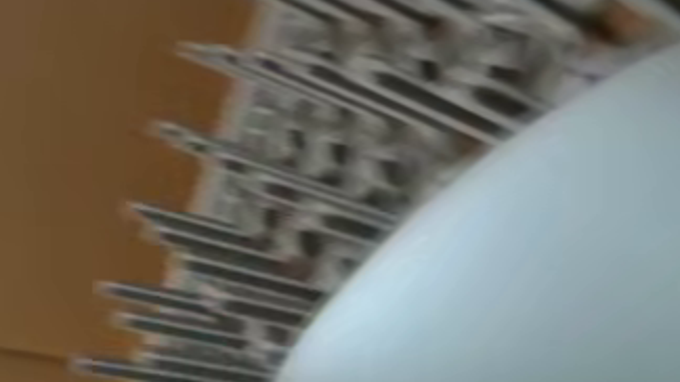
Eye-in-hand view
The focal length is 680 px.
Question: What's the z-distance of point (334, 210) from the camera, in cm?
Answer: 37.8 cm.

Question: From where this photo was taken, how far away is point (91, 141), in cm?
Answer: 56.9 cm.

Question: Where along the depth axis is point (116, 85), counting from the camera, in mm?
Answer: 568 mm.

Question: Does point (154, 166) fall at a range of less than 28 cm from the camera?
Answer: No.

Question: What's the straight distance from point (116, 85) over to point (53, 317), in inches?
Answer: 8.3 in.

